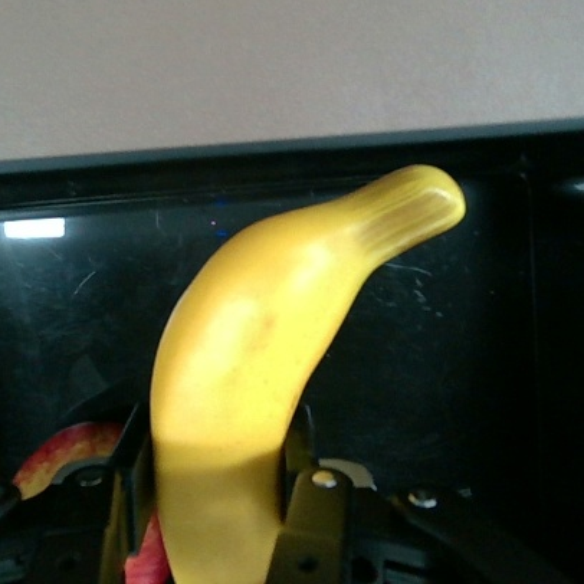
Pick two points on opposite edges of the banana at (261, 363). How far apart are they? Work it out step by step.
True size ≈ 10.2 cm
Endpoints: (164, 543), (357, 190)
Apparent size = √((357 - 164)² + (543 - 190)²) = 402 px
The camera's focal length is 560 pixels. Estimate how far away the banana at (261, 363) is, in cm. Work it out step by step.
Distance = focal length × true size / apparent size = 560 × 10.2 / 402 = 14.2 cm
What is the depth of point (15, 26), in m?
0.250
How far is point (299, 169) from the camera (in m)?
0.244
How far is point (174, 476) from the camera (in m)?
0.137
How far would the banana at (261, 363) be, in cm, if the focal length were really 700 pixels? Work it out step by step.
Distance = focal length × true size / apparent size = 700 × 10.2 / 402 = 17.8 cm
